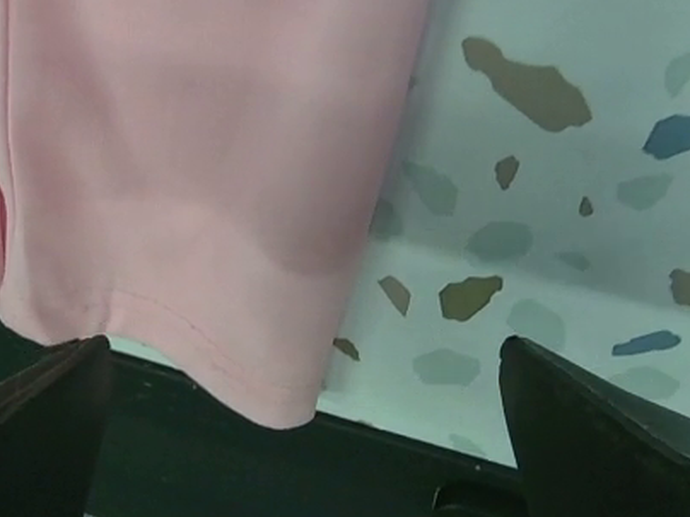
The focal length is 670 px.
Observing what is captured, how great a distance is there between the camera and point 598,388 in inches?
4.28

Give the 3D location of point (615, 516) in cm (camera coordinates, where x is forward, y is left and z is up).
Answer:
(9.4, -3.8, -3.6)

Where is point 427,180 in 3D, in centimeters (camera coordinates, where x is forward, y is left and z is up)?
(16.6, -2.0, 1.9)

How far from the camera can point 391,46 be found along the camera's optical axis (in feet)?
0.487

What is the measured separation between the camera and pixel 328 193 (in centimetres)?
17.4

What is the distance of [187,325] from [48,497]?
105mm

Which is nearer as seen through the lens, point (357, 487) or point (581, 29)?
point (581, 29)

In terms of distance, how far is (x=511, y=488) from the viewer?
8.64 inches

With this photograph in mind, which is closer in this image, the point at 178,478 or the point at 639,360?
the point at 639,360

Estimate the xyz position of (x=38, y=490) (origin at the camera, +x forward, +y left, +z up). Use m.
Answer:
(0.105, 0.049, -0.037)

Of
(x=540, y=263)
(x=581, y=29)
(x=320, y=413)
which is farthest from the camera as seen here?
(x=320, y=413)

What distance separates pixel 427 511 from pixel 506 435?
4.8 cm

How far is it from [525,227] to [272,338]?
0.259ft

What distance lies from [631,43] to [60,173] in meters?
0.156

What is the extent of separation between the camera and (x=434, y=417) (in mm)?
213

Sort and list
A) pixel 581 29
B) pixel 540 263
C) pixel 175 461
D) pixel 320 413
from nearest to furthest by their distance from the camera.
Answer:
pixel 581 29 → pixel 540 263 → pixel 320 413 → pixel 175 461

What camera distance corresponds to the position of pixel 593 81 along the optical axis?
141mm

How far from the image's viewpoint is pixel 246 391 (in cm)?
20.5

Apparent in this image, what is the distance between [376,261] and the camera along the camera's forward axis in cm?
18.4

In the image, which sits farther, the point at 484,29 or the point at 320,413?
the point at 320,413

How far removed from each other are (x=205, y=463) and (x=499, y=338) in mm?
133

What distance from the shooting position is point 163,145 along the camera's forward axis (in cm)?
18.2

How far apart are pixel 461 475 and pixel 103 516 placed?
0.180m
